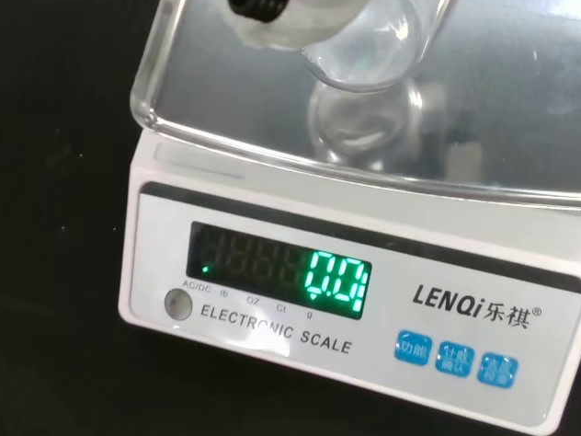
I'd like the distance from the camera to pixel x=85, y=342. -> 27.4 cm
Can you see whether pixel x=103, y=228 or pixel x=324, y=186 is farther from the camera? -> pixel x=103, y=228
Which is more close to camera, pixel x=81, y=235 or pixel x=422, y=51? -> pixel x=422, y=51
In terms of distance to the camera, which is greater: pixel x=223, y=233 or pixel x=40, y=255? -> pixel x=40, y=255
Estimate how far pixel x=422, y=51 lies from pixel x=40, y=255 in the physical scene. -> 20.9 cm
